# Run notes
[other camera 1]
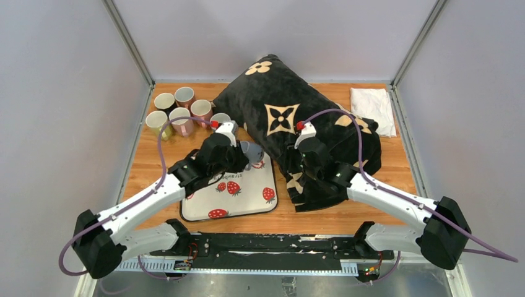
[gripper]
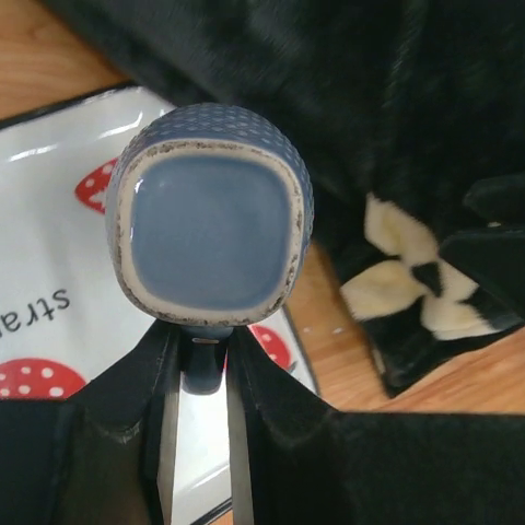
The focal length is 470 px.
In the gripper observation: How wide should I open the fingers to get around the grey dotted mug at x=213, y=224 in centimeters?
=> 4.6
